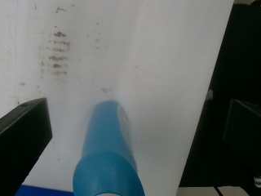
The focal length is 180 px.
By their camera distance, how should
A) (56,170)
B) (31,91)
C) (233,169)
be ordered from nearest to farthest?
(31,91) < (56,170) < (233,169)

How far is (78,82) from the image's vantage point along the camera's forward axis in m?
0.268

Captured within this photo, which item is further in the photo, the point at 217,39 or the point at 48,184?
the point at 48,184

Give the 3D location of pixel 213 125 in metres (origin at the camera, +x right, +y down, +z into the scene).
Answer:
(0.190, 0.063, 0.419)

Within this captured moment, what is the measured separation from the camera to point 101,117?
21.6cm

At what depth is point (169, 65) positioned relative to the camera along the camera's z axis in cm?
27.5

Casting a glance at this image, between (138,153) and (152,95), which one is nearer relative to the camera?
(152,95)

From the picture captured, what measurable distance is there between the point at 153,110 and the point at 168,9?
0.152 meters

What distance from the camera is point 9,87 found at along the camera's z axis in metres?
0.260

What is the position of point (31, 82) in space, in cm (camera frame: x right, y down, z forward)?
(-15.2, -2.3, 26.2)

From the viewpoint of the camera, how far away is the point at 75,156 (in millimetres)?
297

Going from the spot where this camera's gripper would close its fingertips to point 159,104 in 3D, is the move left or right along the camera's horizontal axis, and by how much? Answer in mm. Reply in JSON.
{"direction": "right", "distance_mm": 44}

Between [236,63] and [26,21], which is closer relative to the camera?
[26,21]

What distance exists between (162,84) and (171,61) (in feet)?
0.121

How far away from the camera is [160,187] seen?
327 mm

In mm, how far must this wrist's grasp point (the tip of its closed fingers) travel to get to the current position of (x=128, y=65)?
165

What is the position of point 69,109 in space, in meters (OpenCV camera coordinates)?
(-0.097, 0.019, 0.277)

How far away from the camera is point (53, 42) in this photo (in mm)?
251

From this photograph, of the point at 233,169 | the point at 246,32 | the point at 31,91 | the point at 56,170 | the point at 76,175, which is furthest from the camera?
the point at 233,169

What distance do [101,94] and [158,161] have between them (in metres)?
0.154

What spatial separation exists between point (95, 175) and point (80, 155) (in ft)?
0.617

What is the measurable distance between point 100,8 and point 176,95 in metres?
0.172

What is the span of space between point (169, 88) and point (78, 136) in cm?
16.7

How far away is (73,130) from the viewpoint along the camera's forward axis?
28.6 cm

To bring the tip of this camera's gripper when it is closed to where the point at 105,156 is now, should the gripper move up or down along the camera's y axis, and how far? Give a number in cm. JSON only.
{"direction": "down", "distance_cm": 3.7}

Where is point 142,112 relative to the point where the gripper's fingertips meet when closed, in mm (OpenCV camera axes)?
(16, 16, 175)

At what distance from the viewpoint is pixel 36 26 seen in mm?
244
